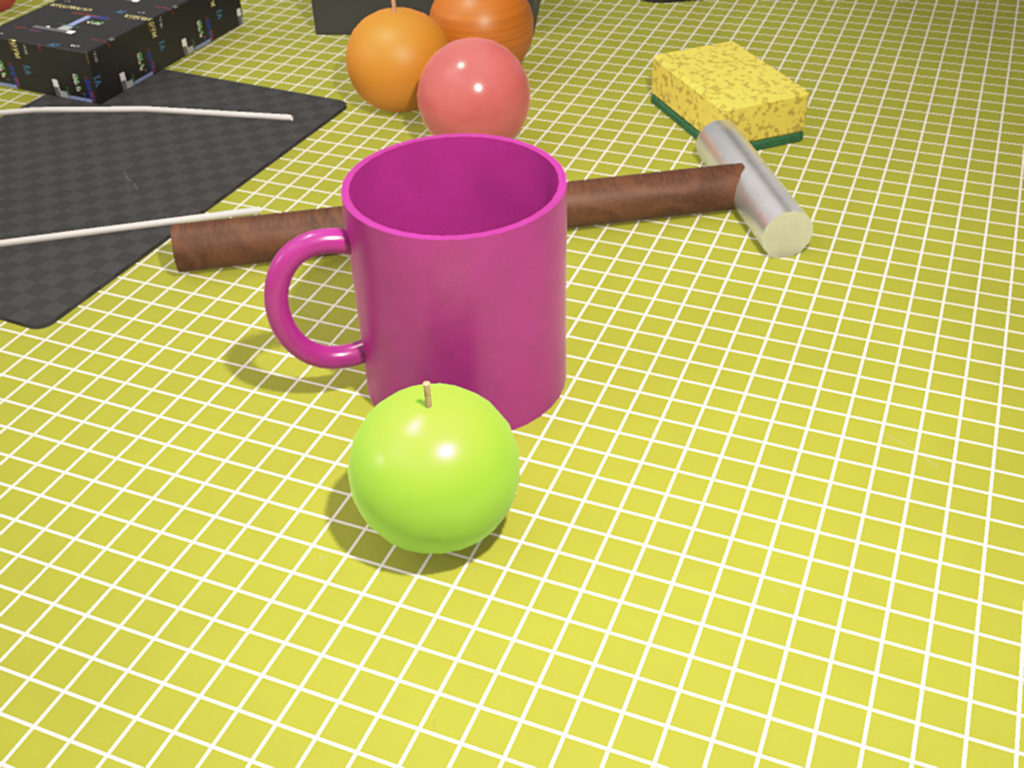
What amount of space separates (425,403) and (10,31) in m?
0.536

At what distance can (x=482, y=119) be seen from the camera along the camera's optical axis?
0.627m

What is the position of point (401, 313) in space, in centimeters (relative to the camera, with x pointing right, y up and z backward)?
(-4.3, 2.7, -42.7)

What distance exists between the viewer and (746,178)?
1.911ft

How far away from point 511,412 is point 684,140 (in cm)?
29.0

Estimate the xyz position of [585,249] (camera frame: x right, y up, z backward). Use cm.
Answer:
(3.8, 7.0, -57.7)

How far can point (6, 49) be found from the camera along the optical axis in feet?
2.436

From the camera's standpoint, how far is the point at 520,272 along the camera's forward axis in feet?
1.375

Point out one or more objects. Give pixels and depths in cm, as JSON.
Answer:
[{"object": "ball", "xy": [474, 90], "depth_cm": 62.0}, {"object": "mug", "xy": [447, 285], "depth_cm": 41.3}]

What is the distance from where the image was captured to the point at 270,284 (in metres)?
0.436

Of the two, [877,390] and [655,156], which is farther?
[655,156]

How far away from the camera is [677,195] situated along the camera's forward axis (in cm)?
58.2

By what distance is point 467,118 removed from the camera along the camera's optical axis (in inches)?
24.64

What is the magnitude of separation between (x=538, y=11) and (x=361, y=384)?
1.548 ft

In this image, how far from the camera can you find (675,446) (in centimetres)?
45.2

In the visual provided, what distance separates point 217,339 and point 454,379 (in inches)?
5.63

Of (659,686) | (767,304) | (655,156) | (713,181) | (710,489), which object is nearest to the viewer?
(659,686)

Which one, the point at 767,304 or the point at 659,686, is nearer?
the point at 659,686
